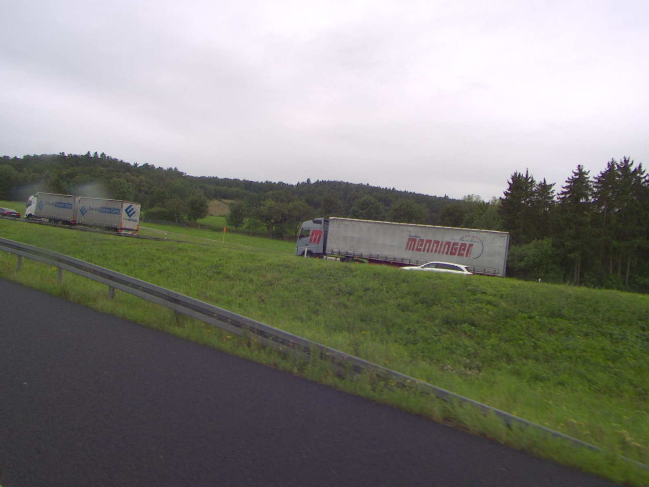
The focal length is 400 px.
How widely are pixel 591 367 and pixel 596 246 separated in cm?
4962

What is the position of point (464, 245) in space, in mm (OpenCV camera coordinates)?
(9919, 129, 28284)

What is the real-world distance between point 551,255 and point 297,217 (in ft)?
149

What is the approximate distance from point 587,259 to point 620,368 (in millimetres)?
52214

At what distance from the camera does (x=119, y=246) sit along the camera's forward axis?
1607 cm

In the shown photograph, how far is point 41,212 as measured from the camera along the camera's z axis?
5348 centimetres

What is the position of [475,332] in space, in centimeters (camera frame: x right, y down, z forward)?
(314, 178, 825)

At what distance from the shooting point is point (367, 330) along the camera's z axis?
26.7 feet

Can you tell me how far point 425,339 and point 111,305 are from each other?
6086mm

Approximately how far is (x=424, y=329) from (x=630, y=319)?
430 centimetres

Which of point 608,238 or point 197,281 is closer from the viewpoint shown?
point 197,281

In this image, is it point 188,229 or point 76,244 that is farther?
point 188,229

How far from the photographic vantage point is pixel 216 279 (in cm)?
1185

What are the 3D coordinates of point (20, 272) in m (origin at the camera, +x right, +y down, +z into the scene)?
(-7.41, 0.67, 9.86)

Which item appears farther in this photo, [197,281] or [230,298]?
[197,281]

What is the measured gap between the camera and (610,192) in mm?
47887

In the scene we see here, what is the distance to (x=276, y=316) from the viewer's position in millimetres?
8833

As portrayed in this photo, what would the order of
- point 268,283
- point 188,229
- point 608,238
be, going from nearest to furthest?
point 268,283 < point 608,238 < point 188,229

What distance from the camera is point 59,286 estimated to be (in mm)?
8306

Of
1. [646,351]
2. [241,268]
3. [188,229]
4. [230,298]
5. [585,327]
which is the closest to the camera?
[646,351]

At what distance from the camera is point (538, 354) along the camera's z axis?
7.27m

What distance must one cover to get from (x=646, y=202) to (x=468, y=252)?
1466 inches

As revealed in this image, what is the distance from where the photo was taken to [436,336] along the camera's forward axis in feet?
26.3
